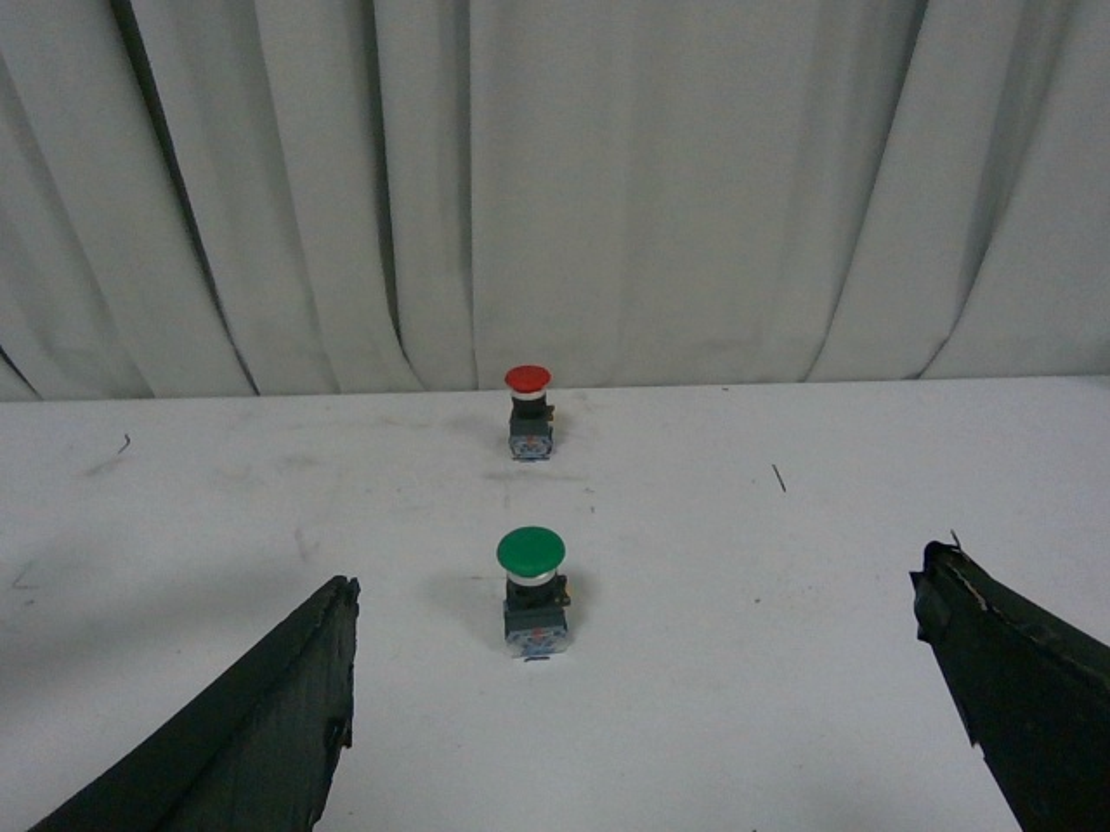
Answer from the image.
Give the depth of the green button at (529,550) relative to the camera. Give it in centimetres.
=> 37.8 centimetres
Determine the physical width of the green button at (529,550). Give it in centimetres.
=> 3.6 centimetres
